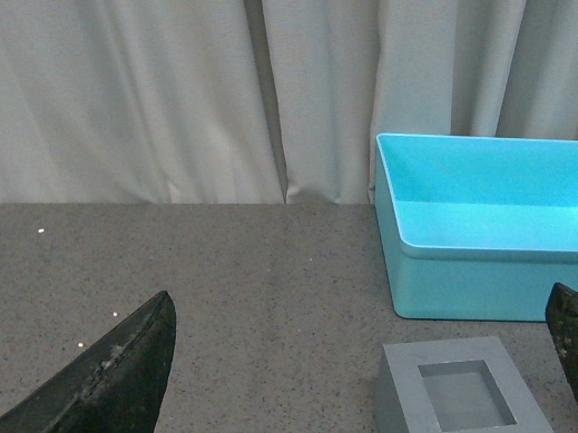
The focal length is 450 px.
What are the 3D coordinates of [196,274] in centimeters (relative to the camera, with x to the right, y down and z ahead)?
(-10.3, 6.5, 50.6)

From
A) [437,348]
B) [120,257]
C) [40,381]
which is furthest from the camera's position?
[120,257]

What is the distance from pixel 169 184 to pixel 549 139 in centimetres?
52.6

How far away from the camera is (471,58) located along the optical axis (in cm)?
53.5

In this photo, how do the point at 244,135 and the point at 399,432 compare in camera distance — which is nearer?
the point at 399,432

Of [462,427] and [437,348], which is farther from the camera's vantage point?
[437,348]

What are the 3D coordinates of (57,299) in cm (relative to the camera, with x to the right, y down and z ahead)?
(-24.2, 8.8, 47.6)

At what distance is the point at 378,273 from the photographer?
1.652 feet

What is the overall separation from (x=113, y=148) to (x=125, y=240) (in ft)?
0.409

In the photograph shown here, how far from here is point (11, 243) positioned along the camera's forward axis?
561 mm

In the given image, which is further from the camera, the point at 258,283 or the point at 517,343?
the point at 258,283

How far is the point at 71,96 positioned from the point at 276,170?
0.263 m

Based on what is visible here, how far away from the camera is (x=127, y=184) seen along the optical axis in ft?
2.019

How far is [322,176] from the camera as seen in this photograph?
597 mm

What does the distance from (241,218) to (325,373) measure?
270mm

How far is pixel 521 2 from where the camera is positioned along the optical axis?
47.5 cm

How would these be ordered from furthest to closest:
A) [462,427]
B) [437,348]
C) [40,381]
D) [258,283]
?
1. [258,283]
2. [40,381]
3. [437,348]
4. [462,427]

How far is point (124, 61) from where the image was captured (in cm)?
53.5

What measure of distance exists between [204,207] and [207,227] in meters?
0.050

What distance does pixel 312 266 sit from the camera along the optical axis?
0.517 metres

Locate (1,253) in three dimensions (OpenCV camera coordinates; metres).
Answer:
(-0.342, 0.044, 0.544)

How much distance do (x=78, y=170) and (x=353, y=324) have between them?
0.416m

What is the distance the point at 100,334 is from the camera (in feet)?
1.427
